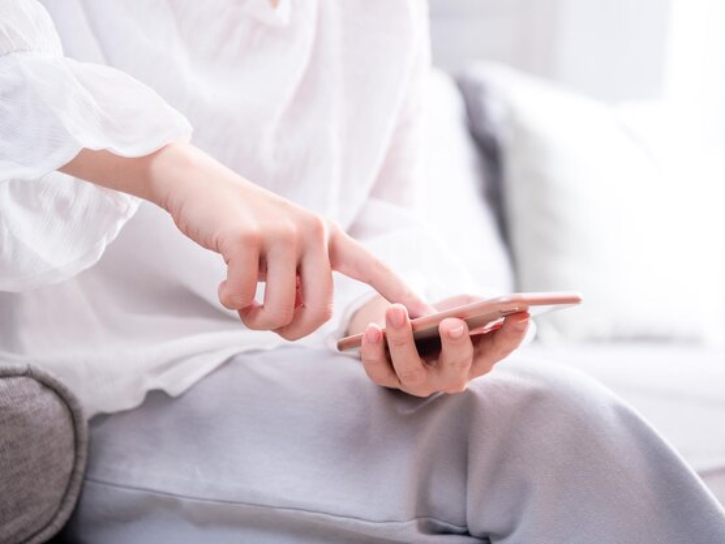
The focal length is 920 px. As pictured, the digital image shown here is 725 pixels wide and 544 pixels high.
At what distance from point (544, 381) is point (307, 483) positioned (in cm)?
20

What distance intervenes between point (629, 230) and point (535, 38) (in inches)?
49.1

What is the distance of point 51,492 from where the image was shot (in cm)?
76

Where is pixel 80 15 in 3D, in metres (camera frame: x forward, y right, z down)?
(0.84, -0.26, -0.24)

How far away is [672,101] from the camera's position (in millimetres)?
2537

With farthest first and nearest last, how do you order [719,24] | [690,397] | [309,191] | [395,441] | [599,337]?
[719,24] → [599,337] → [690,397] → [309,191] → [395,441]

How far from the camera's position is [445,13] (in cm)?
255

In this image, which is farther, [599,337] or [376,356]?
[599,337]

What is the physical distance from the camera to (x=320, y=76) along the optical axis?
1.00 metres

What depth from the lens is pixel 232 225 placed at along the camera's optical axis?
0.56 m

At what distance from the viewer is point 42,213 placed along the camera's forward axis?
0.67m

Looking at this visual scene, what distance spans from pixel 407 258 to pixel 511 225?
2.32 feet

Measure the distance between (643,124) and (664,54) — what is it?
846 millimetres

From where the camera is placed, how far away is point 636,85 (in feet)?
8.48

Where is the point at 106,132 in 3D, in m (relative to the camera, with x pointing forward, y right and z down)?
(0.60, -0.17, -0.09)

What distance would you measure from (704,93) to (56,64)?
2285mm

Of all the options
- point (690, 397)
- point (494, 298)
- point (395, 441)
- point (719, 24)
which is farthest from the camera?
point (719, 24)

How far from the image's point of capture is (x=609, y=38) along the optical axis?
259 centimetres

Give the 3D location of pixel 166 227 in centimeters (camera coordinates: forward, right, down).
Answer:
(89, -19, -4)

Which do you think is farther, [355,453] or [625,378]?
[625,378]

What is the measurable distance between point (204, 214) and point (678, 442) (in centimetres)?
79

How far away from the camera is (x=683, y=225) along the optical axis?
1.60 metres

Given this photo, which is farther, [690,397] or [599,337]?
[599,337]
